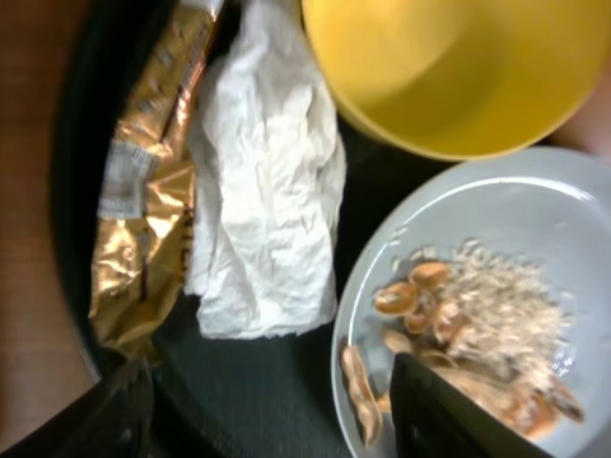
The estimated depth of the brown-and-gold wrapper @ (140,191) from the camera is 16.1 cm.
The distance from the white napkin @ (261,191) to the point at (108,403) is 10.5 cm.
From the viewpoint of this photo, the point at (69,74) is 16.1 cm away.
